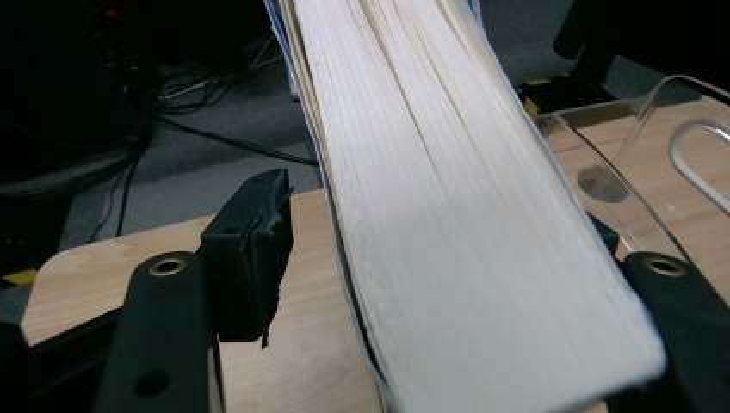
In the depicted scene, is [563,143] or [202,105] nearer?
[563,143]

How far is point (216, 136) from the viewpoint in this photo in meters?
1.468

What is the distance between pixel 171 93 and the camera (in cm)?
166.6

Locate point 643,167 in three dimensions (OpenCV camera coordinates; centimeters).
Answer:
(29.5, -4.1, 39.3)

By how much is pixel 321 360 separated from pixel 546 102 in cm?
150.7

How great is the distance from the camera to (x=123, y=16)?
62.12 inches

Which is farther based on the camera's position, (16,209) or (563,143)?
(16,209)

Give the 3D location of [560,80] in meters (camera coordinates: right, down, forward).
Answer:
(0.807, -0.523, 1.531)

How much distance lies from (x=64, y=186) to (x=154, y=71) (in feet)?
2.176

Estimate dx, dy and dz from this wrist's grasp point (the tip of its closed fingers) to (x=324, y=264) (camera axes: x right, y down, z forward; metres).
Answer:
(-0.040, 0.056, 0.225)

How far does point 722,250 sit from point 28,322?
0.596 meters

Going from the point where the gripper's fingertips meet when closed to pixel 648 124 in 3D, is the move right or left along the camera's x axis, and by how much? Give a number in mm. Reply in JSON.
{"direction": "right", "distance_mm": 201}

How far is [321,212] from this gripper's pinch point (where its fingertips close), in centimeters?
26.7

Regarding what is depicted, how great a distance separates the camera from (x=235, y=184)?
4.304 ft

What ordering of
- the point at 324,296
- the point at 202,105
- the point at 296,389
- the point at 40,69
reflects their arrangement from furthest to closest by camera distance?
1. the point at 202,105
2. the point at 40,69
3. the point at 324,296
4. the point at 296,389

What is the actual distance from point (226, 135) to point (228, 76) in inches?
17.03

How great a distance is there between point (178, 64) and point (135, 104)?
545 millimetres

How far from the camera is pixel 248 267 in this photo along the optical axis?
0.079 meters

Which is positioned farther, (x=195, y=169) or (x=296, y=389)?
(x=195, y=169)

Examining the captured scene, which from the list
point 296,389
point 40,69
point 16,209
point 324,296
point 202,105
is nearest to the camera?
point 296,389

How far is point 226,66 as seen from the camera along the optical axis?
1591 mm

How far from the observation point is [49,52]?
109.5 cm

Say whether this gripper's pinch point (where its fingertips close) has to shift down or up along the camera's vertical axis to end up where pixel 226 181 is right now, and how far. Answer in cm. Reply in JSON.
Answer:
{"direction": "up", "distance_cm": 8.5}

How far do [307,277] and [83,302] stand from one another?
0.194 meters

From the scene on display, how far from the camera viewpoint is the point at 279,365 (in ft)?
0.912

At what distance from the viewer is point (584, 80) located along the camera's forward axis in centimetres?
136.6

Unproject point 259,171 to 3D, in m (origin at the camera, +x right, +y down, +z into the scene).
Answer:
(-0.382, -0.129, 1.352)
